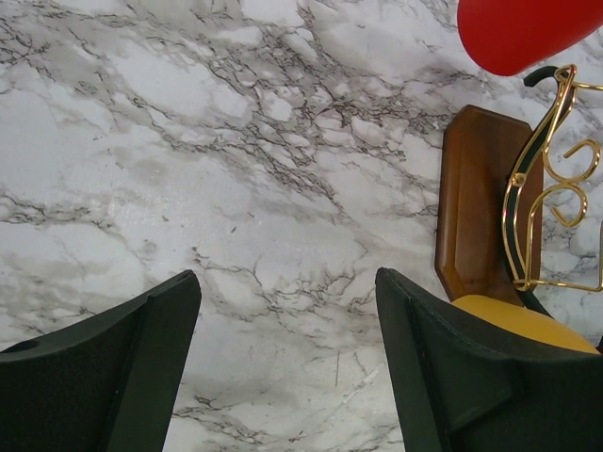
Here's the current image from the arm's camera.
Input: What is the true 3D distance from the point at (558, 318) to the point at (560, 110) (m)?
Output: 0.242m
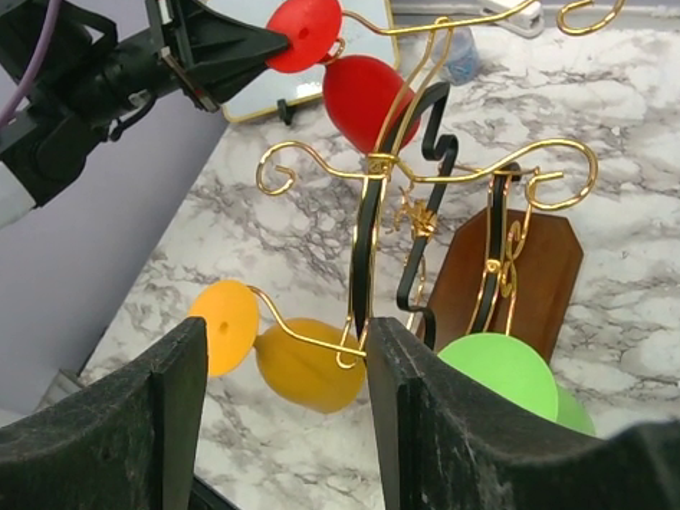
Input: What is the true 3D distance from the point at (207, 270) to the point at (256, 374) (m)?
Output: 0.194m
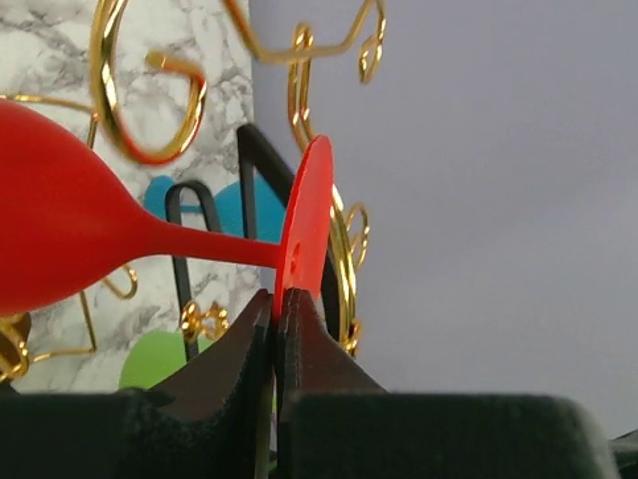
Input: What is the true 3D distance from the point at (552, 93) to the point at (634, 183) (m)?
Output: 0.166m
